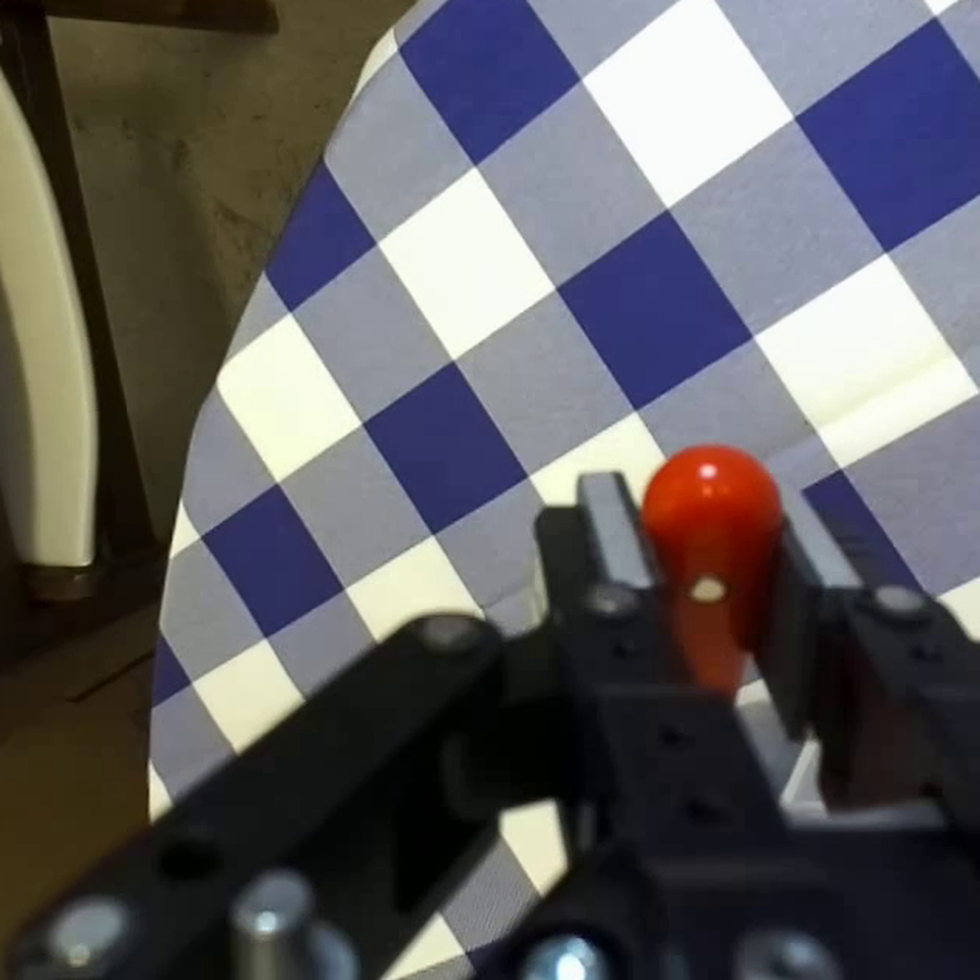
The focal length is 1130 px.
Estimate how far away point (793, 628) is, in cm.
14.9
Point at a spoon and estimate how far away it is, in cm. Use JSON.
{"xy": [713, 486], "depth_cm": 15.3}
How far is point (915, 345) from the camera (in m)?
0.301
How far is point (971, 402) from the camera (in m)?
0.298
